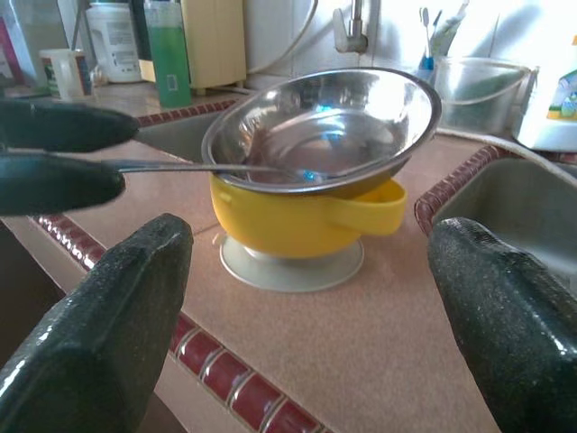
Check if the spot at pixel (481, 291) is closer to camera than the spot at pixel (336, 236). Yes
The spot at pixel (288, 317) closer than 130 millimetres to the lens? No
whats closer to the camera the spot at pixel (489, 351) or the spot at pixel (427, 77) The spot at pixel (489, 351)
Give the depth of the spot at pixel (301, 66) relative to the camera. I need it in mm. 761 millimetres
